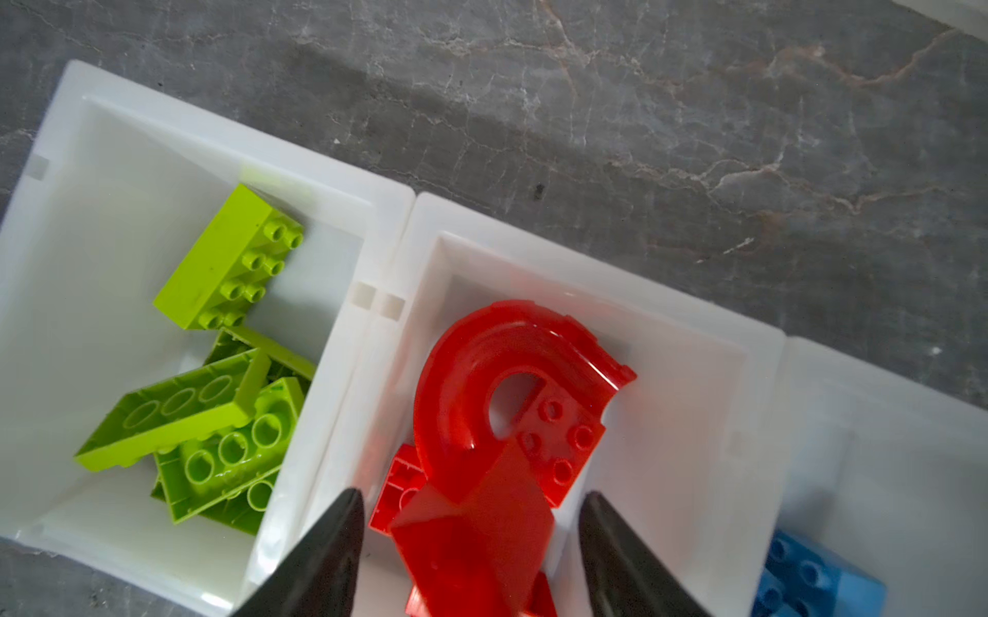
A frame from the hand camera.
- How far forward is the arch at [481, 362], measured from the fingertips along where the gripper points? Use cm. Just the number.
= 3.8
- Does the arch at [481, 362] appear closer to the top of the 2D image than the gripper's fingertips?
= Yes
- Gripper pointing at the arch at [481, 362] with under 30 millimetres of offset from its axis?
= Yes
